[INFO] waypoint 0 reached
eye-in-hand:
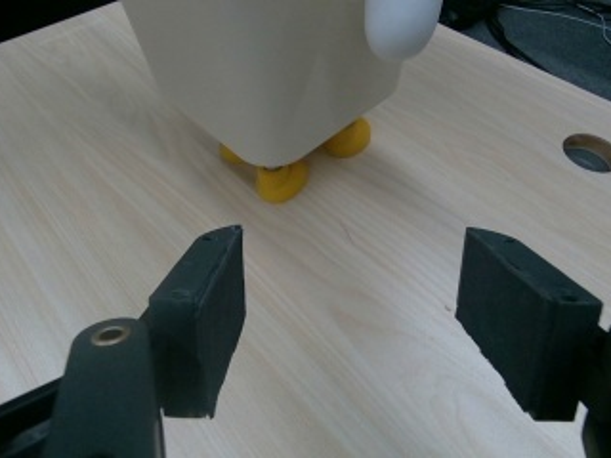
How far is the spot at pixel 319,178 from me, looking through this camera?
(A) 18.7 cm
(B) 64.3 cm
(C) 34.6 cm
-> C
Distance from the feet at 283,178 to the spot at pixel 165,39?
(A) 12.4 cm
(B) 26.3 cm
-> A
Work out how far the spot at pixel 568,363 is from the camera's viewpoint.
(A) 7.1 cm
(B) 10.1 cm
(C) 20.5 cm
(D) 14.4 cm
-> A
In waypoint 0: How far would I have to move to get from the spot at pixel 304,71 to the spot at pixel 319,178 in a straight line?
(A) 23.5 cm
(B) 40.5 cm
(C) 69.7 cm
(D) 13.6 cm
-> D
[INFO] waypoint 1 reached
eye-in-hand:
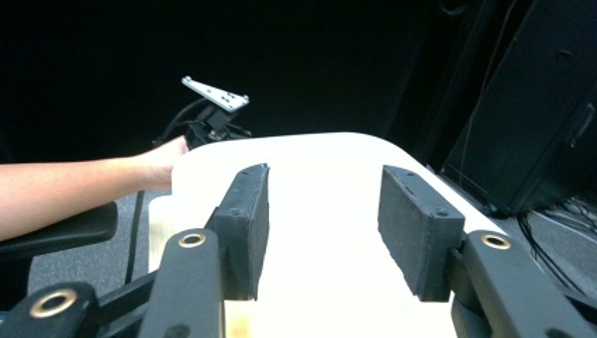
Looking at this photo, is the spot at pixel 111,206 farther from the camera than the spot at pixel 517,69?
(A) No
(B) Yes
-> A
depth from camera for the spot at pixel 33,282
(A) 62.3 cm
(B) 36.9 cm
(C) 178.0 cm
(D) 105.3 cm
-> D
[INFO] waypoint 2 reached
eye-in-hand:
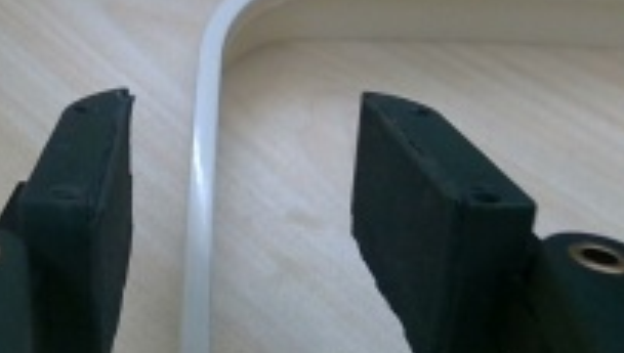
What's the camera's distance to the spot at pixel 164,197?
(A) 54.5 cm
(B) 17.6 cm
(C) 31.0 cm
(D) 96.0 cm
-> B
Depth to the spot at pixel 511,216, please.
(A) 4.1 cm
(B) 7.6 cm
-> B
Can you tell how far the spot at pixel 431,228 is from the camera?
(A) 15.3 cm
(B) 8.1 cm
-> B
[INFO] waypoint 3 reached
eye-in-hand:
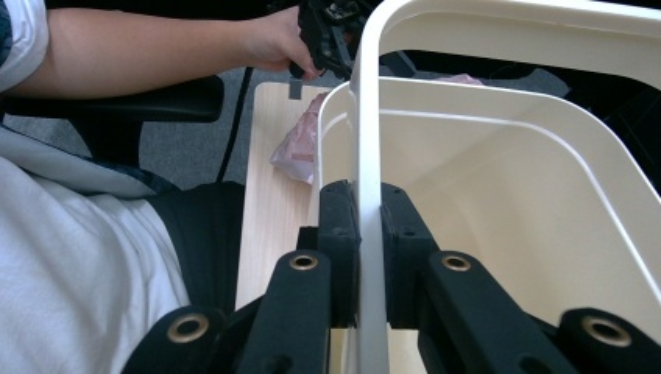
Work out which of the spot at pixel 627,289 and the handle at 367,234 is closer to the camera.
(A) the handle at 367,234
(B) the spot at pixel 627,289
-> A
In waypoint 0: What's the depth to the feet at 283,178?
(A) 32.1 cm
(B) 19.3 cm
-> A
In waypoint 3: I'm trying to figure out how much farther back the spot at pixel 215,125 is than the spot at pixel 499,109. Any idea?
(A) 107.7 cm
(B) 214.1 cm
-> A
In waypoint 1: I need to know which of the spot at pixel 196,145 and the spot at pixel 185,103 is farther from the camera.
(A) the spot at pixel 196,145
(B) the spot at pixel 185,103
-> B
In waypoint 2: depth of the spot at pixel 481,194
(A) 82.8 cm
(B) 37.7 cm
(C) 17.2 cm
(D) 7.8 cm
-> D
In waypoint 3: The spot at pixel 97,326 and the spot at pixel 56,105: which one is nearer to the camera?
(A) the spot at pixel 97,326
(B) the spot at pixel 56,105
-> A
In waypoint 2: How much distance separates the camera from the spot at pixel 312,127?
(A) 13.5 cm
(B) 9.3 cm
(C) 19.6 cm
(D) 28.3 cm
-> C
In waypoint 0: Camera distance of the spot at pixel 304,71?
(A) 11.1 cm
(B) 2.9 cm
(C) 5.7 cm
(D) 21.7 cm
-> D
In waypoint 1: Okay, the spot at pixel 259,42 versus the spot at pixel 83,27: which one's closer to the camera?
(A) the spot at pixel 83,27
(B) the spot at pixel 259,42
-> A
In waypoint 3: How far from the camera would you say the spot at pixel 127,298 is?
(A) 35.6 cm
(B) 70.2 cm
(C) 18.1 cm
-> A
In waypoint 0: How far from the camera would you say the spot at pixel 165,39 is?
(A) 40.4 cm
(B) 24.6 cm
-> B
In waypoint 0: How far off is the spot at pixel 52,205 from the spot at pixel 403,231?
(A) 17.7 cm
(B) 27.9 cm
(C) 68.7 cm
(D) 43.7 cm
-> B
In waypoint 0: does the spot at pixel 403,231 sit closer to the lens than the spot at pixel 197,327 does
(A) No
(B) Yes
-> A
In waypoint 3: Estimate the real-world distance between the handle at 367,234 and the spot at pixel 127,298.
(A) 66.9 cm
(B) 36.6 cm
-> B
